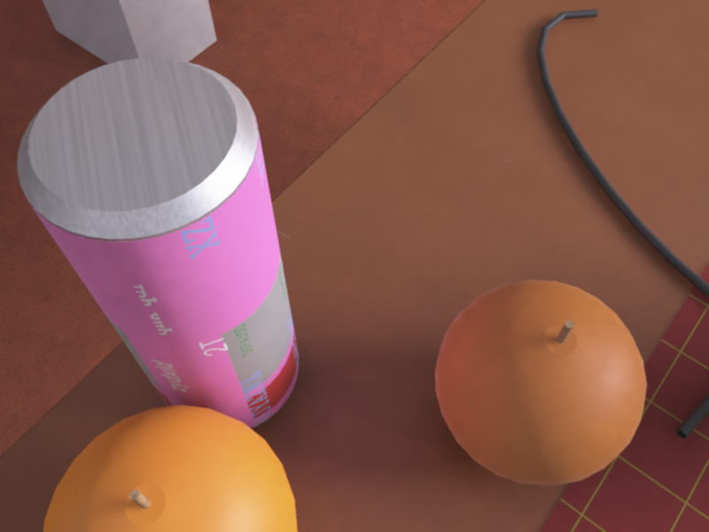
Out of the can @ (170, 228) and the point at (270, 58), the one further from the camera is the point at (270, 58).
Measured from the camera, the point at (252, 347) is 0.198 m away.
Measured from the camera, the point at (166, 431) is 0.187 m away.
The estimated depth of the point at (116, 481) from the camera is 0.176 m.
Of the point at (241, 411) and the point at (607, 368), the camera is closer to the point at (607, 368).
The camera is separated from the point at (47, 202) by 0.139 m.
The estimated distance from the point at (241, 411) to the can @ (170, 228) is 0.107 m.
